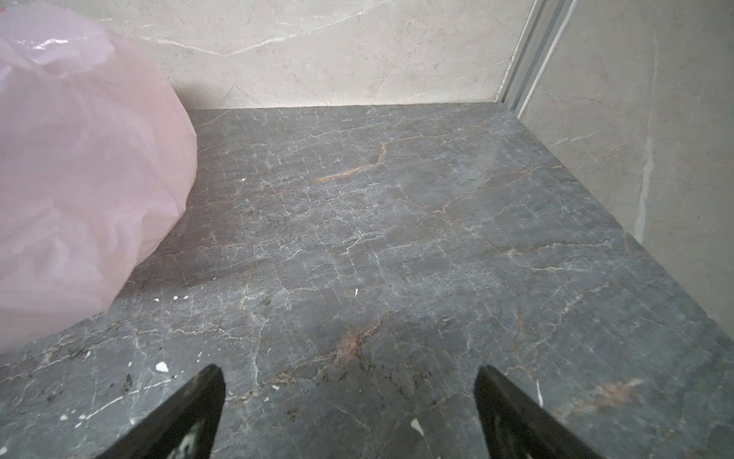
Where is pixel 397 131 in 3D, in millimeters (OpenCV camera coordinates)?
(63, -127, 351)

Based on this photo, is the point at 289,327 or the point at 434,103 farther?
the point at 434,103

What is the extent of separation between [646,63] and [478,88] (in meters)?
0.197

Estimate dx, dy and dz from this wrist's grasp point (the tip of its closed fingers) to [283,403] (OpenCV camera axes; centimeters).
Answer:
(-3.9, 4.6, 5.9)

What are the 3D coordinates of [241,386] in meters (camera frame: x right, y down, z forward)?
(-0.068, 0.090, 0.159)

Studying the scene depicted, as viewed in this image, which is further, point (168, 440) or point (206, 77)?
point (206, 77)

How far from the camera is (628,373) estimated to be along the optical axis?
6.51 inches

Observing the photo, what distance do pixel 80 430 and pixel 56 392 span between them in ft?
0.106

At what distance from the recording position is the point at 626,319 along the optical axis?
18.8 cm

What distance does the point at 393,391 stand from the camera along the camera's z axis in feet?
0.517

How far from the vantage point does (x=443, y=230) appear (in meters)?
0.240

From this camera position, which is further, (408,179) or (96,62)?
(408,179)

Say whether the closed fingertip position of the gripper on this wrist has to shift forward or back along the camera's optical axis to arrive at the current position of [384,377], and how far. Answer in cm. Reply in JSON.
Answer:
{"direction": "forward", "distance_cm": 6.8}

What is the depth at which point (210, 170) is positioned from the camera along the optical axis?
0.293m

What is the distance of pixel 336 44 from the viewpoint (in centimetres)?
37.0

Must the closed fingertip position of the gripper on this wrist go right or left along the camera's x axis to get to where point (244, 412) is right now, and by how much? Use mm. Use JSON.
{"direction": "left", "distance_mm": 61}

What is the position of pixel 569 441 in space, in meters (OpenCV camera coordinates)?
(0.050, 0.045, 0.059)

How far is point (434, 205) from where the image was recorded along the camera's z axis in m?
0.261

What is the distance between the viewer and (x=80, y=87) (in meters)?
0.125

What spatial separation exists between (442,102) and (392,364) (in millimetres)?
420

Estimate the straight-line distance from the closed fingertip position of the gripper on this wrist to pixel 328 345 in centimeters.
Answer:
8.5

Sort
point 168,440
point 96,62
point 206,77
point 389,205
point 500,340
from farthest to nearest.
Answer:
point 206,77
point 389,205
point 500,340
point 96,62
point 168,440

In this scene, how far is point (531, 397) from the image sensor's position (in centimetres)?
15.6

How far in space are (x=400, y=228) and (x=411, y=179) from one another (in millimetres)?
72

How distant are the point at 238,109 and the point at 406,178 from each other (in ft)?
0.889

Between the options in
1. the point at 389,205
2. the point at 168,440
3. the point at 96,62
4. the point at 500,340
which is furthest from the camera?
the point at 389,205

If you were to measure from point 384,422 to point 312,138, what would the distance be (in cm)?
29.5
